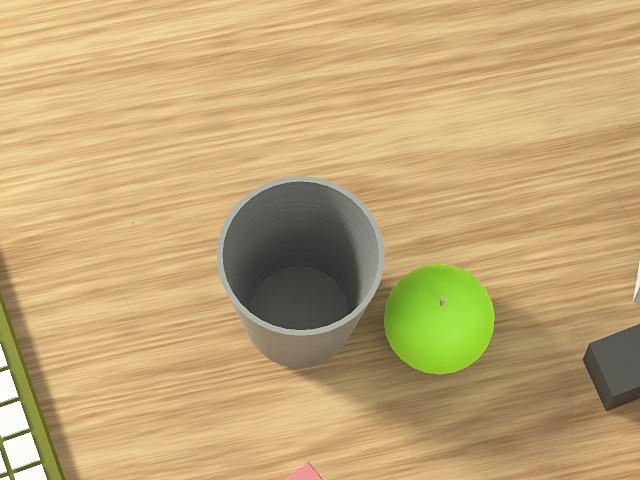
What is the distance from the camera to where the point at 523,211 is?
1477 mm

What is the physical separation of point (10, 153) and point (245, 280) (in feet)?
0.54

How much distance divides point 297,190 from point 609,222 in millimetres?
205

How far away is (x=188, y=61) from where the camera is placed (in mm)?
1504

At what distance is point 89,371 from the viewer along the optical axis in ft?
4.74

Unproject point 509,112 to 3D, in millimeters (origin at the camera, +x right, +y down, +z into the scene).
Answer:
(110, -74, 1497)

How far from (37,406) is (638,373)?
33.0 cm

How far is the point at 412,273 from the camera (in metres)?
1.42

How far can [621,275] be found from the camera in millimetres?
1466

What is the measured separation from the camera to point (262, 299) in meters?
1.45

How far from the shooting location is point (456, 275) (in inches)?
55.58

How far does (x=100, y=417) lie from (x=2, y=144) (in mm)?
172

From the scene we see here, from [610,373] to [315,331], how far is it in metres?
0.18

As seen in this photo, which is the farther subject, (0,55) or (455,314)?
(0,55)

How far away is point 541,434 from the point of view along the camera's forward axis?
1436 millimetres

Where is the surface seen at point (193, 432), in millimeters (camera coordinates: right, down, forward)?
(-70, 107, 1433)

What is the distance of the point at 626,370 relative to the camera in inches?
55.69

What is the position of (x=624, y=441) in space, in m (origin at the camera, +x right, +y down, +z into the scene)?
(0.169, 0.112, 1.435)

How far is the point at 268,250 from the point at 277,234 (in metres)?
0.02
